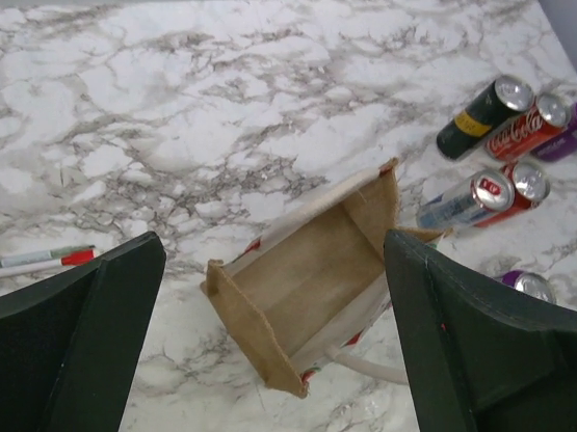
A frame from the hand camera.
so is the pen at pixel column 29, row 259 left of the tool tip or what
yes
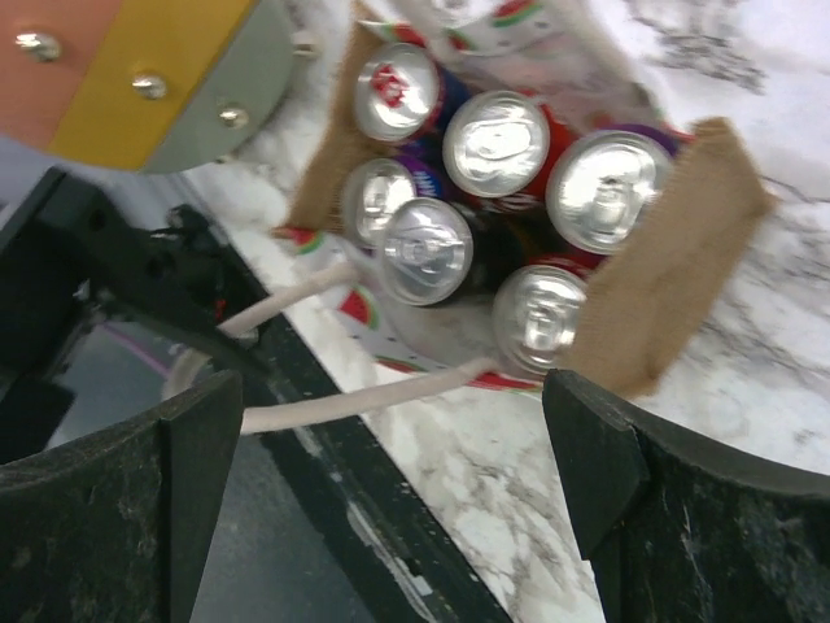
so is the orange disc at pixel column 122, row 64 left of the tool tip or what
yes
